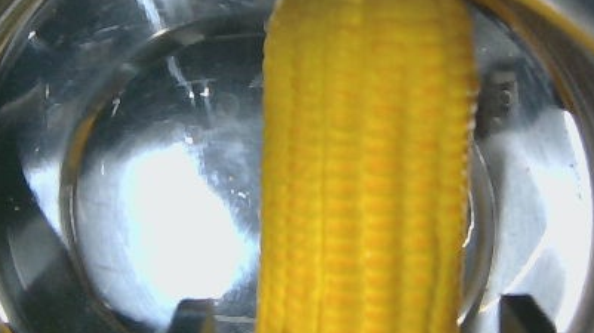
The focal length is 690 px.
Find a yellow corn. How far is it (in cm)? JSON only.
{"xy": [368, 46], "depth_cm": 14.9}
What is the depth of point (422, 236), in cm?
15.2
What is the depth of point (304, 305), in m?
0.16
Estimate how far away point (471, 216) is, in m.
0.20
